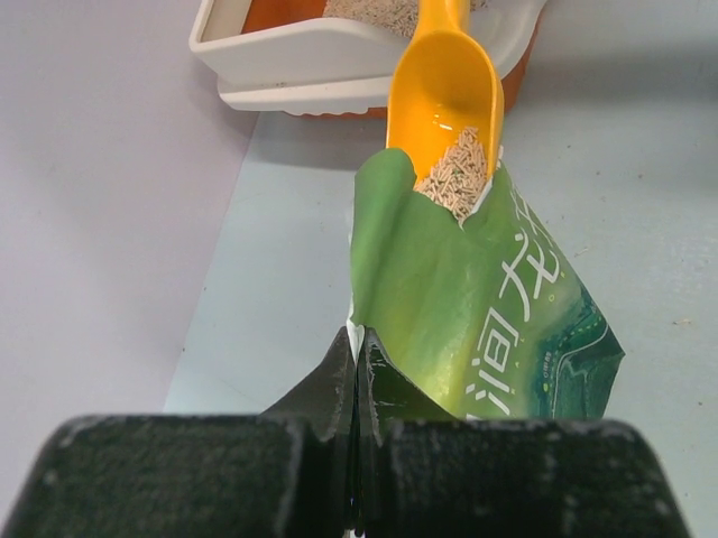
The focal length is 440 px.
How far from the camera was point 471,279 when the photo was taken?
0.18m

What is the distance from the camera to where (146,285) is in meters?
0.58

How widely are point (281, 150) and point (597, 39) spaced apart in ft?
1.32

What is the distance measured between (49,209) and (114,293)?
0.12 metres

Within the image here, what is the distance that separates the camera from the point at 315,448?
0.04 m

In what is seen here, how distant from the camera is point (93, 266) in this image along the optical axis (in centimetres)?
52.2

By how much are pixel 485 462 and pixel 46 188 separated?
0.57m

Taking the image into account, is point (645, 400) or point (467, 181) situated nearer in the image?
point (467, 181)

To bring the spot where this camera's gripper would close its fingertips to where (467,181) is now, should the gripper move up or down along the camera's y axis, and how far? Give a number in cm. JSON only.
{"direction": "up", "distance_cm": 6.0}

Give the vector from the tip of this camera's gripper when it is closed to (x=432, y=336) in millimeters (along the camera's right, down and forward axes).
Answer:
(29, 7, 20)

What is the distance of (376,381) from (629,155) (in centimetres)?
37.2

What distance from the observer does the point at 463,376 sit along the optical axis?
0.580ft

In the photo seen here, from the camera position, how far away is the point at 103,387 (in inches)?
22.17

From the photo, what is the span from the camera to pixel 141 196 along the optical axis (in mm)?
550

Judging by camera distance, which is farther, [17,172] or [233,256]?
[233,256]

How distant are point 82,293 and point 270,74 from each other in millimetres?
338

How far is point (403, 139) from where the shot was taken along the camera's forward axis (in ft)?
0.76

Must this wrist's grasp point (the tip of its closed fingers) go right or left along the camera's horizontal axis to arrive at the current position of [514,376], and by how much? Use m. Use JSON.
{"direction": "right", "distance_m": 0.076}

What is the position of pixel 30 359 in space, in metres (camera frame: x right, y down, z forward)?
(-0.375, 0.098, 0.490)

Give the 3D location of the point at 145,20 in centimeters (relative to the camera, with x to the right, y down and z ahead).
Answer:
(-25.6, -29.7, 51.1)

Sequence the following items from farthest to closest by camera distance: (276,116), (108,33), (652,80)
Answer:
(276,116)
(108,33)
(652,80)

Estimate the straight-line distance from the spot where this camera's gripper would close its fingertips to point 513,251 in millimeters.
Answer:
101

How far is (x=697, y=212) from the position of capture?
33.1 cm

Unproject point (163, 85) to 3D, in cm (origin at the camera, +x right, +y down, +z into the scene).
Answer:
(-24.9, -23.4, 54.3)

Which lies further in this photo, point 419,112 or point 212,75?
point 212,75

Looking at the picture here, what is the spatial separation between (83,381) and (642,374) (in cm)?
60.1

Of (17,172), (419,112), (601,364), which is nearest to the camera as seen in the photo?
(419,112)
